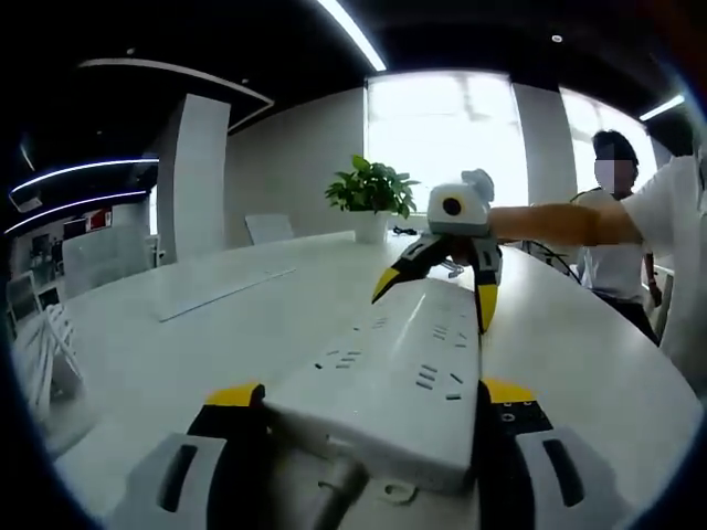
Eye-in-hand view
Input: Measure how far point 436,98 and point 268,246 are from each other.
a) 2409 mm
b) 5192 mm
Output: a) 2409 mm
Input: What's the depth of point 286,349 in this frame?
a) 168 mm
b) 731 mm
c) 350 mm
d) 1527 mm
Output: a) 168 mm
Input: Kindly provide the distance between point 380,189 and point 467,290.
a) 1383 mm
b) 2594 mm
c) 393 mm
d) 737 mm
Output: d) 737 mm
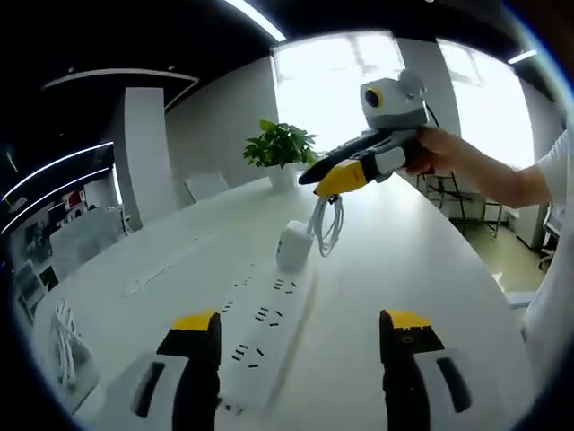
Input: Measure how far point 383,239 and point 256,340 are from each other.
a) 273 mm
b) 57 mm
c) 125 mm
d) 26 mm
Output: a) 273 mm
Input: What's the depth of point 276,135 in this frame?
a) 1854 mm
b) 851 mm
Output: b) 851 mm
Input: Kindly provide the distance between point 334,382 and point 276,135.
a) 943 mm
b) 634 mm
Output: a) 943 mm
